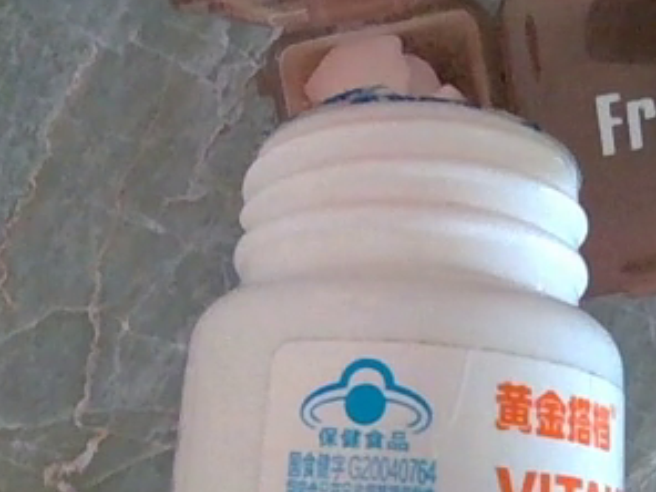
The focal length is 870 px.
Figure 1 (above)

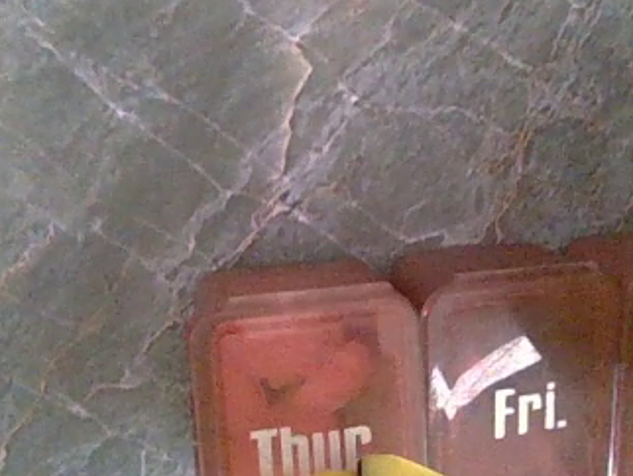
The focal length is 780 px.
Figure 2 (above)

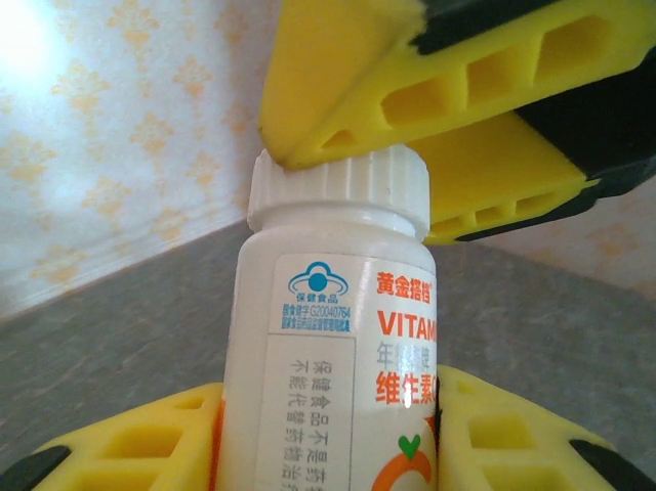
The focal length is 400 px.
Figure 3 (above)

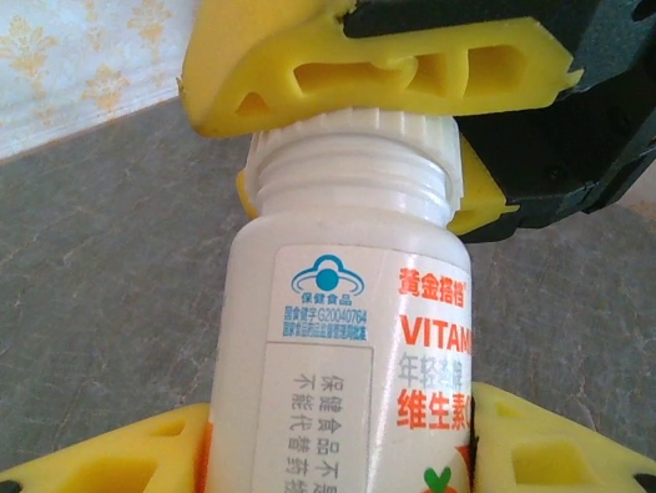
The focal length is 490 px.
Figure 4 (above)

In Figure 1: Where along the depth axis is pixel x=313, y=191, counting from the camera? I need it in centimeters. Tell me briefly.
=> In camera coordinates, pixel x=313, y=191 has a depth of 7.9 cm.
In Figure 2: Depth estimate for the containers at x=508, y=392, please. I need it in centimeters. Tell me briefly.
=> The containers at x=508, y=392 are at a depth of 10.1 cm.
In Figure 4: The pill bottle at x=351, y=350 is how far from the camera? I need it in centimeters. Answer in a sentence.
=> The pill bottle at x=351, y=350 is at a depth of 6.6 cm.
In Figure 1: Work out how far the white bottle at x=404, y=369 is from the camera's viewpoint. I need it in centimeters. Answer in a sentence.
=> The white bottle at x=404, y=369 has a depth from the camera of 6.7 cm.
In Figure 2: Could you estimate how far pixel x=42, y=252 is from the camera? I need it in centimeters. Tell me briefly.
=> Judging by eye, pixel x=42, y=252 is 10.8 cm from the camera.
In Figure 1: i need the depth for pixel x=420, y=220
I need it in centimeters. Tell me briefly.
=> Looking through the camera, pixel x=420, y=220 is about 7.5 cm away.
